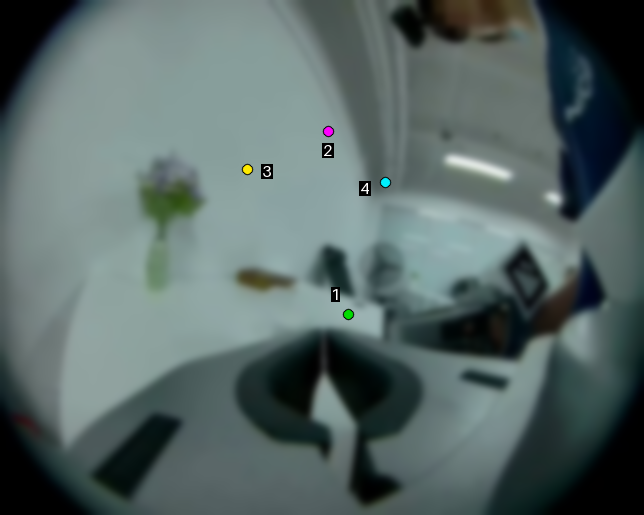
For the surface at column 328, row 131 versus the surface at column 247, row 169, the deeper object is the surface at column 328, row 131.
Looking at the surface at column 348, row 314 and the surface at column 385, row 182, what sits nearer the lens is the surface at column 348, row 314.
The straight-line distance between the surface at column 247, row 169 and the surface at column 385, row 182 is three hundred twenty-seven centimetres.
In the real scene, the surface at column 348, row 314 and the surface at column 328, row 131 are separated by one hundred forty centimetres, point to point.
